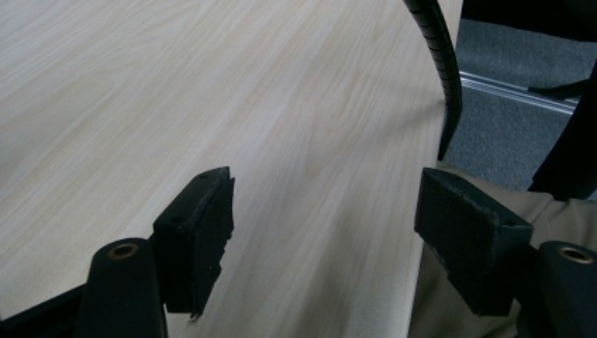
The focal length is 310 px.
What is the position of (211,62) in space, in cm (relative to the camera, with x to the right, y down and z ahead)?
(-6.7, -8.3, 23.8)

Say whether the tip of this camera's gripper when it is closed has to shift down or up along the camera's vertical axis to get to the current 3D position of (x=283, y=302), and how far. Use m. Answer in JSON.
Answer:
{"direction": "down", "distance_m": 0.054}

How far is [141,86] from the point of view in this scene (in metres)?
0.221

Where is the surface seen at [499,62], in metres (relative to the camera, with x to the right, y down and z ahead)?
(0.835, -0.437, 1.248)

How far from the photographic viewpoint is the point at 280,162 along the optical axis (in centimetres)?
18.4

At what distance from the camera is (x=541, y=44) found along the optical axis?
52.35 inches

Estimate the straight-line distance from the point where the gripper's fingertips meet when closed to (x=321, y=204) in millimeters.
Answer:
57

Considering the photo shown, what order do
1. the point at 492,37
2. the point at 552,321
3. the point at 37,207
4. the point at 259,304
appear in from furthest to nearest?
1. the point at 492,37
2. the point at 37,207
3. the point at 259,304
4. the point at 552,321

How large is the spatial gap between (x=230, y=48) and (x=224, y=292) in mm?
191

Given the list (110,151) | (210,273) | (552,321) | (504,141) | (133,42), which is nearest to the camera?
(552,321)

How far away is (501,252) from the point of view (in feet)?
0.231

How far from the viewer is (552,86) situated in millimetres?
1168

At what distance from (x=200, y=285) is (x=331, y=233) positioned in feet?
0.307

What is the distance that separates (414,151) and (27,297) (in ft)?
0.704

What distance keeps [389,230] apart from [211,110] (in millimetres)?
137

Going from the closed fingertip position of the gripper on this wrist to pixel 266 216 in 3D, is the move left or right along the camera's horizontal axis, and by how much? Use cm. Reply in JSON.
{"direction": "left", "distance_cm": 2.7}

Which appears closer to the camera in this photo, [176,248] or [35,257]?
[176,248]

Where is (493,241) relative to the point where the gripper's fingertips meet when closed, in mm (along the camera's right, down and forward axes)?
(35, 10, -42)

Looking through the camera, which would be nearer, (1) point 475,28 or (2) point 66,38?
(2) point 66,38

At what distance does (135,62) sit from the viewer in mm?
236

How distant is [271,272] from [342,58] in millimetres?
177

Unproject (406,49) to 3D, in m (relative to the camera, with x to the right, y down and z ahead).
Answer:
(0.091, -0.099, 0.253)

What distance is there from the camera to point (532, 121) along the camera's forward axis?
106.9 cm

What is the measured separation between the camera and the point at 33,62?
233mm

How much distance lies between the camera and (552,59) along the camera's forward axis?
4.151ft
